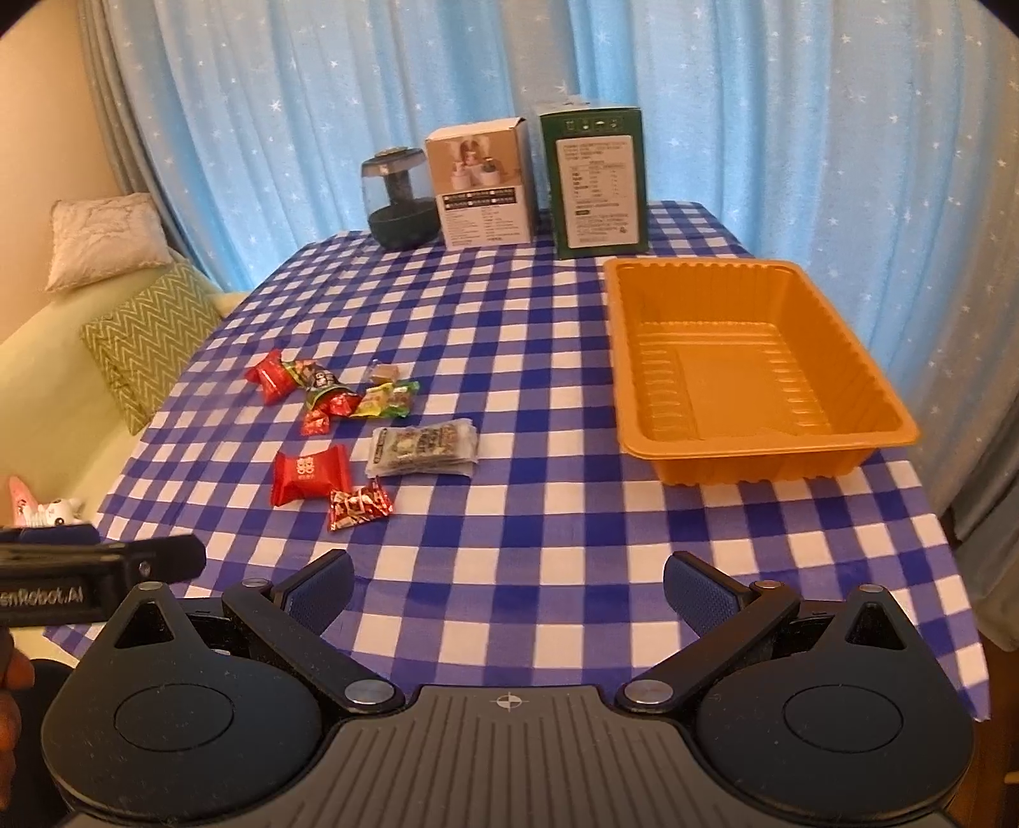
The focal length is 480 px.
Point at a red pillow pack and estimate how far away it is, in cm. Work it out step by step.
Position in the image: (311, 473)
Opposite edges: (306, 454), (312, 499)
Size in pixels = sqrt((312 - 306)**2 + (499 - 454)**2) = 45 px
Actual size ~ 3.6 cm
Distance = focal length * actual size / size in pixels = 480 * 3.6 / 45 = 38.4 cm
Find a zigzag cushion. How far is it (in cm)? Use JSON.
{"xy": [150, 338], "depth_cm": 104.4}
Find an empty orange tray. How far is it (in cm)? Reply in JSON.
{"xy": [752, 364], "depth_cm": 40.8}
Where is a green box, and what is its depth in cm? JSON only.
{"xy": [599, 182], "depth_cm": 53.1}
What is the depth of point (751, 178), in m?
0.733
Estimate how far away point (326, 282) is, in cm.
68.9
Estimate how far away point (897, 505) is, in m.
0.267
